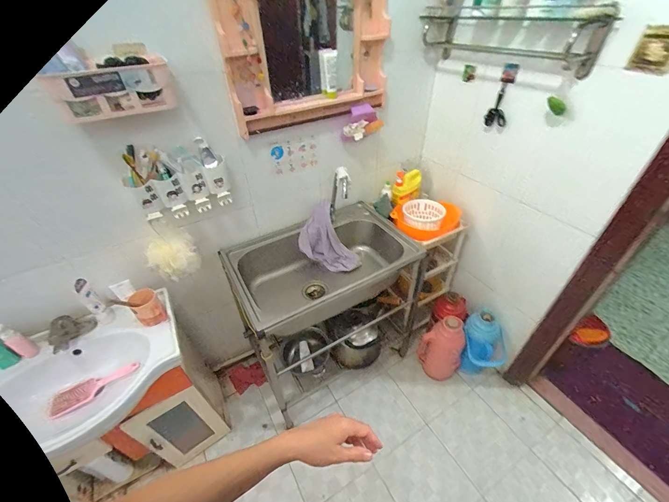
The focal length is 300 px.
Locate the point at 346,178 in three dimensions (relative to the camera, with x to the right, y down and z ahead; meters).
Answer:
(0.042, -0.256, 1.044)

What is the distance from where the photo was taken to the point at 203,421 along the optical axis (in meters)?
1.102

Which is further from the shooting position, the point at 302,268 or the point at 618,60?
the point at 302,268

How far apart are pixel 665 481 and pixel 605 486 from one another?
0.210 meters

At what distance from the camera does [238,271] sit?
1.215 meters

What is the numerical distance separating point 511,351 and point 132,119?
1.594 metres

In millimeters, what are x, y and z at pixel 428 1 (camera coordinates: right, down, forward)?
(350, -928, 1103)

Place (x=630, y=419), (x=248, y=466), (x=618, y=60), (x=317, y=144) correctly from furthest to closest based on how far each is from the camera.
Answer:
(x=630, y=419), (x=317, y=144), (x=618, y=60), (x=248, y=466)

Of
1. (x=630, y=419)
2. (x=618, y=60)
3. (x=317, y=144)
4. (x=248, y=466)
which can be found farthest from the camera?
(x=630, y=419)

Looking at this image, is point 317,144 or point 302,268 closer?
point 317,144

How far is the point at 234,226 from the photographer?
116.7 cm

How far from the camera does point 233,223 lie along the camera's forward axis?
1.158 meters

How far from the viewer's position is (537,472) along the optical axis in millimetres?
1198

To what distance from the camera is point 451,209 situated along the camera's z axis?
123.6 centimetres

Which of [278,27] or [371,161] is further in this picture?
[371,161]

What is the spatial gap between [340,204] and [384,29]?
685 mm

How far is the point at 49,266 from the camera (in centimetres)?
86.5

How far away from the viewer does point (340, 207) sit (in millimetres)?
1394

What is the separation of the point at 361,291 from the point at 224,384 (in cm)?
89.4

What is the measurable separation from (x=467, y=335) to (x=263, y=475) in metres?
1.195

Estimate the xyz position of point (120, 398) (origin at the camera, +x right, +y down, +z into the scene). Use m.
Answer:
(-0.577, 0.396, 0.799)

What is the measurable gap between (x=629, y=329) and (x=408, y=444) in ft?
4.739

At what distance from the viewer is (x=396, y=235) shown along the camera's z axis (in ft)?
4.281
